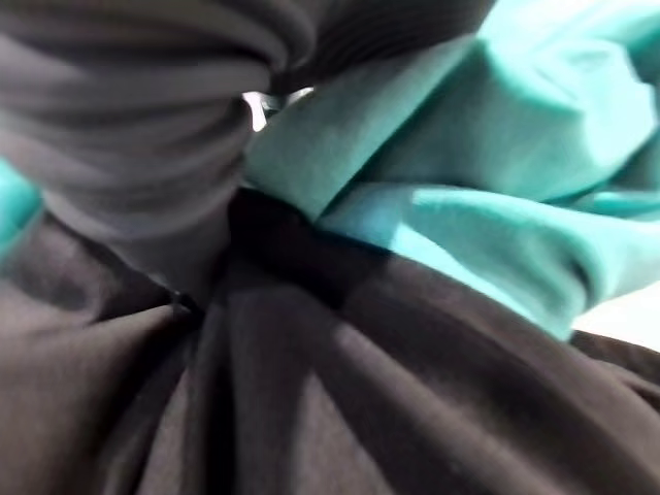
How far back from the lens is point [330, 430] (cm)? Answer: It's roughly 6.1 cm from the lens.
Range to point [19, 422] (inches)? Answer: Maybe 3.0 in.
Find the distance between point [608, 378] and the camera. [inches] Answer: Estimated at 2.6 in.
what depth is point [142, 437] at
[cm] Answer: Somewhere near 7.2 cm.
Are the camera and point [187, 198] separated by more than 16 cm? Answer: No.
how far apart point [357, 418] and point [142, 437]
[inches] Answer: Estimated: 1.9 in.
